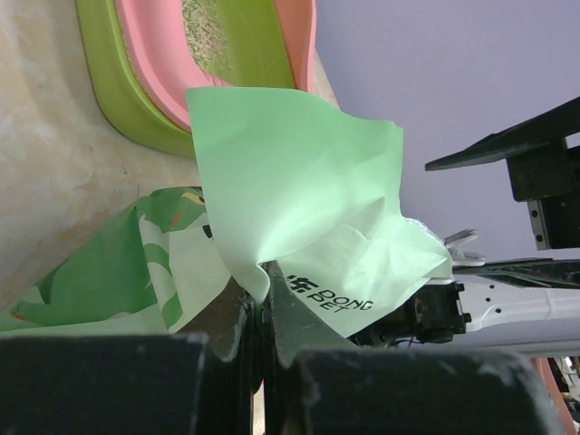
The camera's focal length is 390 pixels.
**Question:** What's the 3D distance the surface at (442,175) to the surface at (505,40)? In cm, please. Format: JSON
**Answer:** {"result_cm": 27.8}

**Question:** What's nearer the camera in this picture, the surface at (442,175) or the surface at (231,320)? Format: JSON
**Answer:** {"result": "surface at (231,320)"}

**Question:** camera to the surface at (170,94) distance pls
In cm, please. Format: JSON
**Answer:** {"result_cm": 31.2}

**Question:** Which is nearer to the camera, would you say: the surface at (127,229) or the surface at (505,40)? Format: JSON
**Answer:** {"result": "surface at (127,229)"}

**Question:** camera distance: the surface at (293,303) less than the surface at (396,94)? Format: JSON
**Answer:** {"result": true}

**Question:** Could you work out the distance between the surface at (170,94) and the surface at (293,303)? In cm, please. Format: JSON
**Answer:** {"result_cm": 26.3}

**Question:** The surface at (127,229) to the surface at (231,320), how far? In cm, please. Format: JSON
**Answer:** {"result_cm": 16.6}

